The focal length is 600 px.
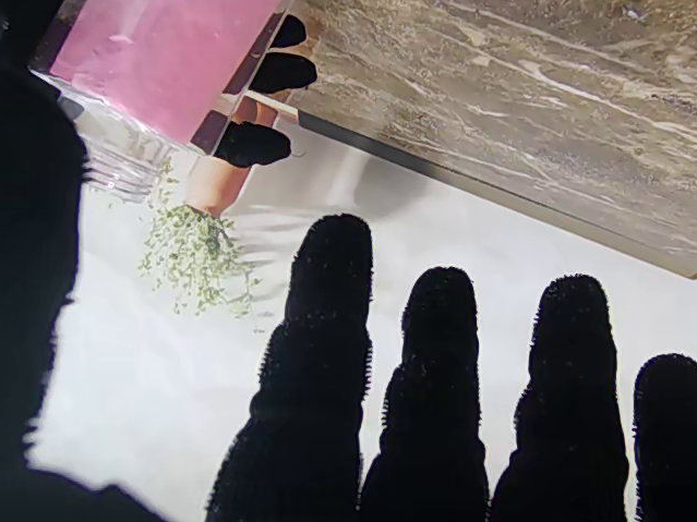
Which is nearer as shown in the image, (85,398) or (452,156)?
(452,156)

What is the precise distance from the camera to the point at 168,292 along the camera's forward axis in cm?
78.5

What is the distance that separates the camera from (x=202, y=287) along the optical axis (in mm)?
769

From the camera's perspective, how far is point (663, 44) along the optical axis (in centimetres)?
19.6

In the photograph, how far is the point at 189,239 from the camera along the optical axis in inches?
30.93

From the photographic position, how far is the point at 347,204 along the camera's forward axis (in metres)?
0.713

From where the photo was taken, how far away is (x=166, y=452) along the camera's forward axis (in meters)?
0.748

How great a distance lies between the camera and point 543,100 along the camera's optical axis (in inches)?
11.58

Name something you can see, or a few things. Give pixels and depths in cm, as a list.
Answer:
- bottle (176, 5): 22.0 cm
- marble bench (662, 41): 19.7 cm

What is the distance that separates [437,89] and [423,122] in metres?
0.093

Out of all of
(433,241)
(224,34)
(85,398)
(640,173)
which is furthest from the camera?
(85,398)

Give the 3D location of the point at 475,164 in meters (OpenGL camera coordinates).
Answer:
(0.109, 0.083, -0.498)

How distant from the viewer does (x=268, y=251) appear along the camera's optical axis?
743 millimetres

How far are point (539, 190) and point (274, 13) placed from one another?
292 mm

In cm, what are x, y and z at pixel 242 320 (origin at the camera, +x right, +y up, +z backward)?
(-12.6, -7.1, -74.0)

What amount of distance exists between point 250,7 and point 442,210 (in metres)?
0.437

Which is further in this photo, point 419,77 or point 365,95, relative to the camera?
point 365,95

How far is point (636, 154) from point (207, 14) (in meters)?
0.221
